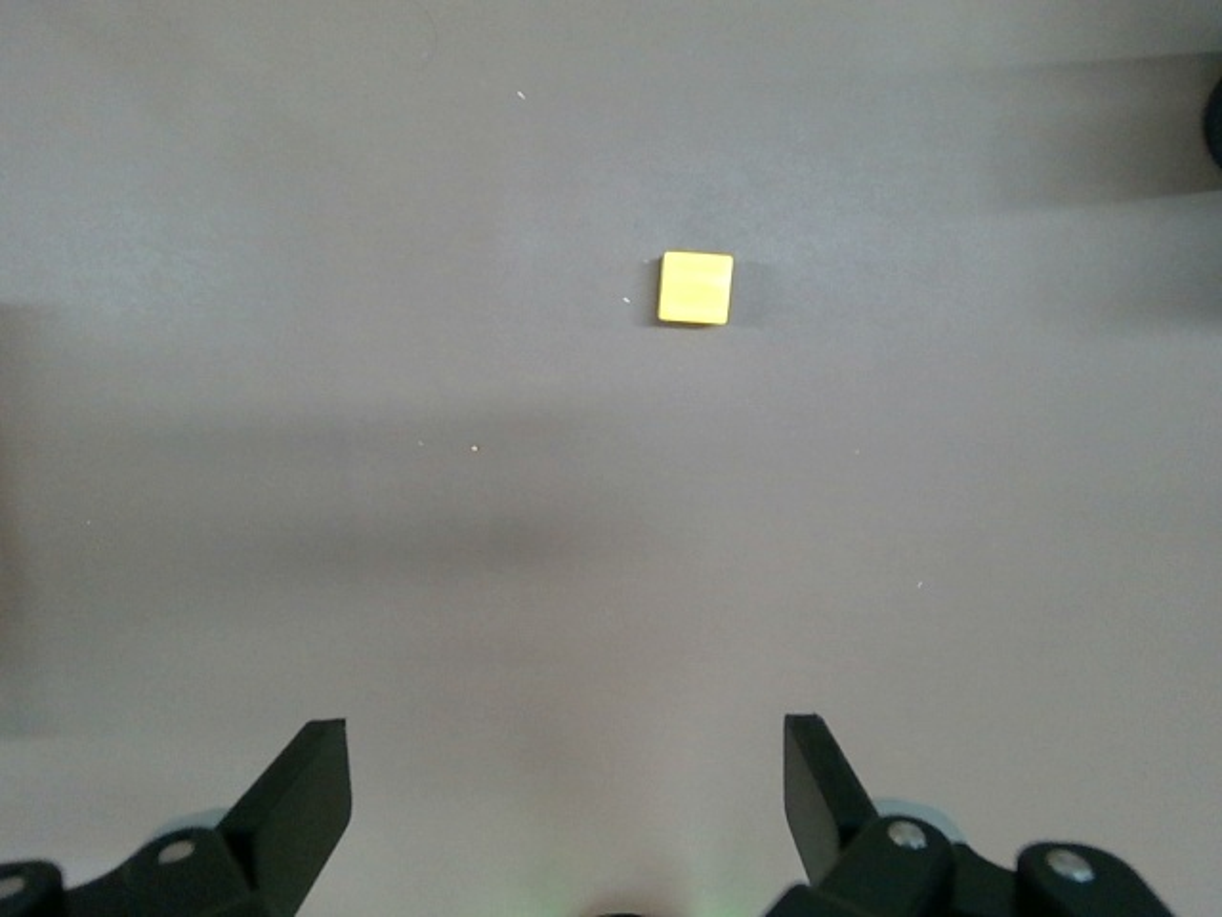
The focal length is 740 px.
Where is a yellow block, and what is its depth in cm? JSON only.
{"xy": [694, 295], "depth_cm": 53.9}
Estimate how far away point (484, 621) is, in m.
0.641
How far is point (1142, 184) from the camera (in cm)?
56.1
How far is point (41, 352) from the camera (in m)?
0.602
